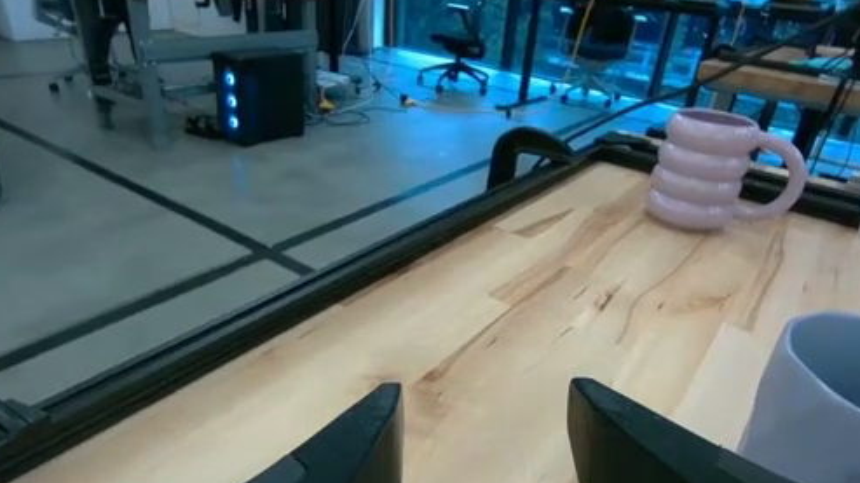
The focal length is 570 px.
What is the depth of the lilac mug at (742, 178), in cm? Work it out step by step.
True size ≈ 14.6 cm
Edges: (659, 158), (800, 193)
Apparent size = √((800 − 659)² + (193 − 158)²) = 145 px
Distance = focal length × true size ÷ apparent size = 570 × 14.6 ÷ 145 = 57.4 cm
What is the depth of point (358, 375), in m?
0.339
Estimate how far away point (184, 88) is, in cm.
331.2
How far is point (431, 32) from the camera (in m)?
5.063
